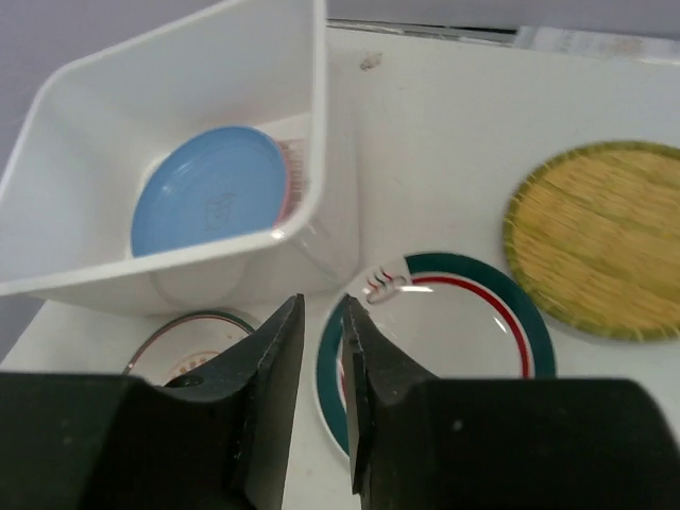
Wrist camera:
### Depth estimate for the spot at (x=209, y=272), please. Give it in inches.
The distance from the camera to the spot at (x=209, y=272) is 12.3 in.

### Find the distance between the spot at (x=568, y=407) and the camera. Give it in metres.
Relative to the camera, the spot at (x=568, y=407) sits at a depth of 0.034 m.

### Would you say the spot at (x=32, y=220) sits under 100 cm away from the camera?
Yes

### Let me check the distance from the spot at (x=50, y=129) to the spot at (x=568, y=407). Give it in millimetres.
The vector from the spot at (x=50, y=129) to the spot at (x=568, y=407) has a length of 565 mm.

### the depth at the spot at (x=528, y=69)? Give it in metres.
The camera sees the spot at (x=528, y=69) at a depth of 0.450 m.

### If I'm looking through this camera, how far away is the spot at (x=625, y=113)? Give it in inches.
The spot at (x=625, y=113) sits 15.5 in from the camera.

